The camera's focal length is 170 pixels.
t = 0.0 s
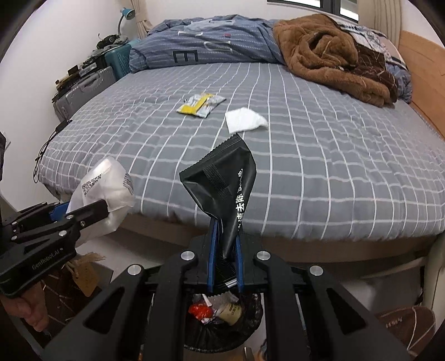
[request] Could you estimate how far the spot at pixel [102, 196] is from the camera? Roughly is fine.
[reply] About 13 centimetres.
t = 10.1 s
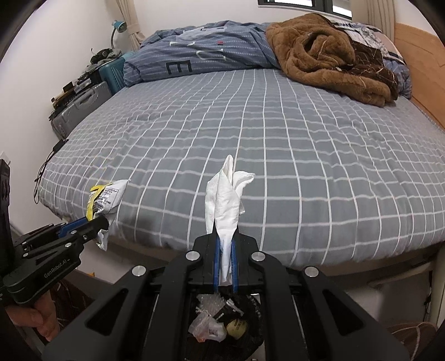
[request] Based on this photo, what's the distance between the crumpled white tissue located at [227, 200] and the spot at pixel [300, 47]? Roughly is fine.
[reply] About 82 centimetres.
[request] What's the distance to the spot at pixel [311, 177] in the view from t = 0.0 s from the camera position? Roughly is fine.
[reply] About 24 centimetres.
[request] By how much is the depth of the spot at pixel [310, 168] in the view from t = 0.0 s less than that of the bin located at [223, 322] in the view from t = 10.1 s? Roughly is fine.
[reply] 15 centimetres.
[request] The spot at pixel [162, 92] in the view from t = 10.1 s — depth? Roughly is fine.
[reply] About 66 centimetres.
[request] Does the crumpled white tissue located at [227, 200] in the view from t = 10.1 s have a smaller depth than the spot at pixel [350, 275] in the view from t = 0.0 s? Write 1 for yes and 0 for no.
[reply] 1
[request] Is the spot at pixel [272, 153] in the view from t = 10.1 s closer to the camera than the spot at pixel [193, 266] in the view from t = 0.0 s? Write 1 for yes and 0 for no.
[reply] 0
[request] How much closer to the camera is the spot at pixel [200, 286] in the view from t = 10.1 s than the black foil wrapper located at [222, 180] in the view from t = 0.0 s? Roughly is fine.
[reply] 7 centimetres.
